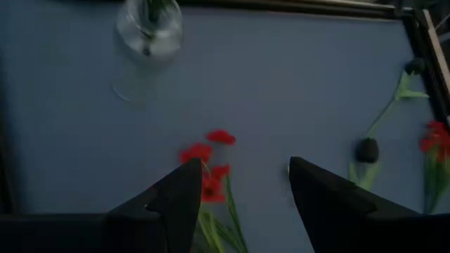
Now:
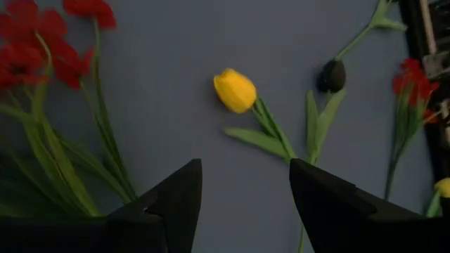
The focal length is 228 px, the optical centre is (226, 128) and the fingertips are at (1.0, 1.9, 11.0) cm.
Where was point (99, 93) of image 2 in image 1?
[230, 191]
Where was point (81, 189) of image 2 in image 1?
out of view
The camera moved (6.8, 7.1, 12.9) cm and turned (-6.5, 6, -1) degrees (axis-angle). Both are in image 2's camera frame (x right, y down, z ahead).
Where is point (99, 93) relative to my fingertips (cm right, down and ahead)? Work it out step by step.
Same point in image 1: (230, 191)
Lens distortion: small
Corrected for the turn = (230, 191) rotated by (6.5, -6, 1) degrees = (205, 164)
Disparity in x = 205 - 99 = 106 px
Pixels from centre = 205 - 226 = -21 px
Depth = (focal length * move right - pixels from centre * move ahead) / disparity = (228 * 6.8 - (-21) * 12.9) / 106 = (1550.4 - (-270.9)) / 106 = 1821.3 / 106 = 17.2 cm
Right of the camera = (x - centre x) * depth / focal length = (99 - 226) * 17.2 / 228 = -9.6 cm
Down from the camera = (y - centre y) * depth / focal length = (93 - 128) * 17.2 / 228 = -2.6 cm
From the fingertips = (right, down, depth) - fingertips = (-9.6, -2.6, 17.2) - (1.0, 1.9, 11.0) = (-10.6, -4.5, 6.2) cm
If I closed now, would that point be between the fingertips? no
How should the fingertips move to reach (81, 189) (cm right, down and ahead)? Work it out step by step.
Same point in image 1: out of view, so can't triangulate
Estimated depth ~ 16.2 cm
Right of the camera = (x - centre x) * depth / focal length = (81 - 226) * 16.2 / 228 = -10.3 cm
Down from the camera = (y - centre y) * depth / focal length = (189 - 128) * 16.2 / 228 = 4.3 cm
From the fingertips = (right, down, depth) - fingertips = (-10.3, 4.3, 16.2) - (1.0, 1.9, 11.0) = (-11.3, 2.4, 5.2) cm
If I closed now, would that point be between the fingertips? no
